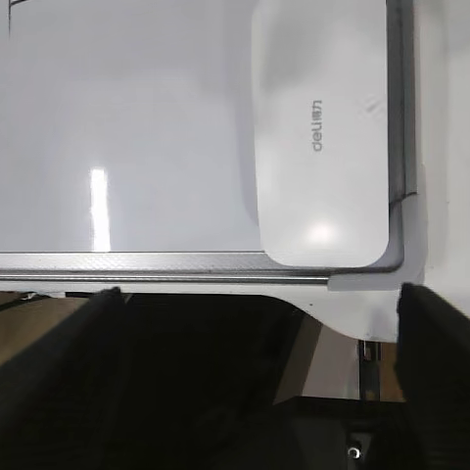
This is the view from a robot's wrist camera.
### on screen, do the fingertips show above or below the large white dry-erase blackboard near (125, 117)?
Below

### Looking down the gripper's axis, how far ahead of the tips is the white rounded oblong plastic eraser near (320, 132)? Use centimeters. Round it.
11 centimeters

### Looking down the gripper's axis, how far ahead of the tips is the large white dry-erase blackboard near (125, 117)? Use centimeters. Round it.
18 centimeters

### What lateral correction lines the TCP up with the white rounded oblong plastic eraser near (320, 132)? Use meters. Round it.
0.03 meters right

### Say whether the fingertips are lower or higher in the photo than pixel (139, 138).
Lower

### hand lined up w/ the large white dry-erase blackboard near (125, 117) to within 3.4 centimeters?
No

